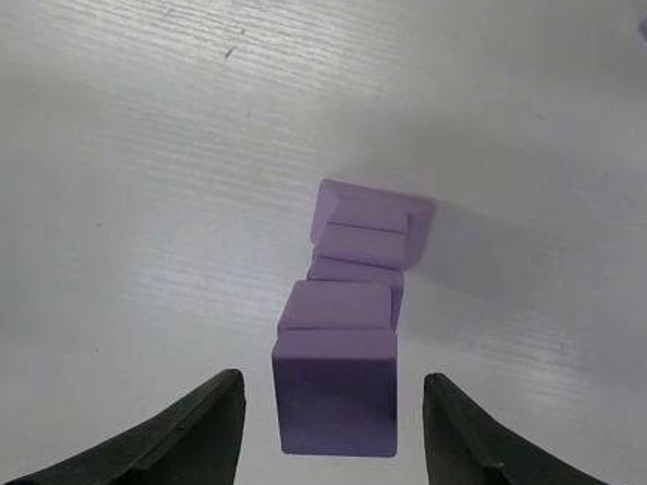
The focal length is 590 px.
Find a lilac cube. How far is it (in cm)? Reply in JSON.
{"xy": [362, 246], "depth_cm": 19.6}
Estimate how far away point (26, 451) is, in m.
0.35
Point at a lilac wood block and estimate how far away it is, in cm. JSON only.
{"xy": [319, 305], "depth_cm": 16.1}
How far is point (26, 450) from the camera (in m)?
0.35
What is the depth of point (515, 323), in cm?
28.8
